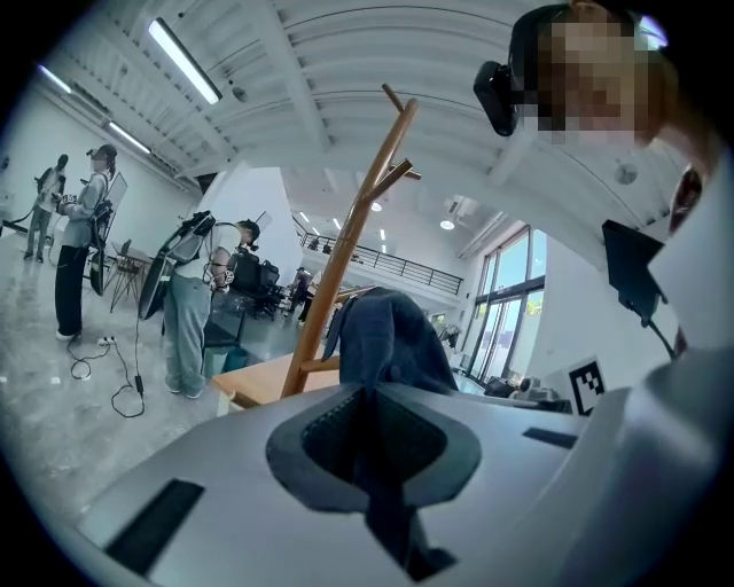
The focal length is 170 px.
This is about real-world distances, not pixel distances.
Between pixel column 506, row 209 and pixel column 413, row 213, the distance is 5.04 metres.
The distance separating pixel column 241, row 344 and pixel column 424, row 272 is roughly 5.78 metres.
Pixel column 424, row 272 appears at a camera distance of 6.03 metres.
